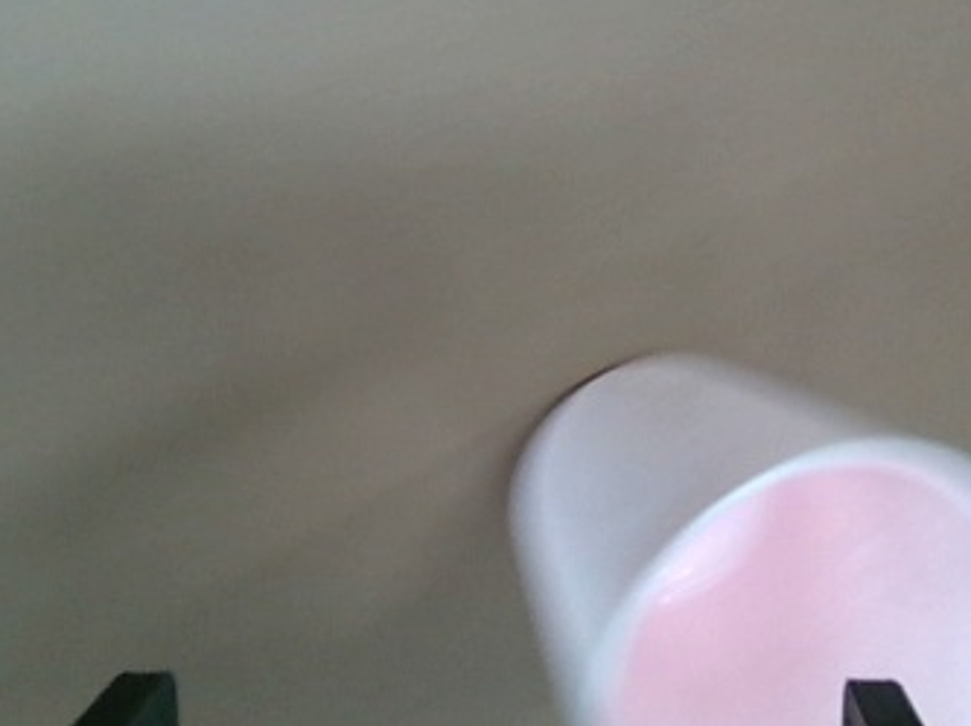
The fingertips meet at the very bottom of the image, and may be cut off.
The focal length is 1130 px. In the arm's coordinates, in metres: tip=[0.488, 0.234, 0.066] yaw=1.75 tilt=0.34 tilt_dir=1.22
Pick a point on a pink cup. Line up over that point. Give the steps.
Pink cup: pixel (736, 549)
Going straight down, the gripper lands at: (430, 496)
Offset right in the picture ≈ 0.055 m
Offset up in the picture ≈ -0.008 m
Picture right, in the arm's axes = (cos(yaw), sin(yaw)) = (cos(1.75), sin(1.75)) = (-0.178, 0.984)
Picture up, in the arm's axes = (-sin(yaw), cos(yaw)) = (-0.984, -0.178)
Move = offset right × picture right + offset up × picture up = 0.055 × (-0.178, 0.984) + (-0.008) × (-0.984, -0.178) = (-0.002, 0.056) m
Goal = tip + move = (0.488, 0.234) + (-0.002, 0.056) = (0.486, 0.290) m
Length of the move = √((-0.002)² + 0.056²) = 0.056 m
Already lined up (within 0.02 m)? 0.056 ≥ 0.02, so no
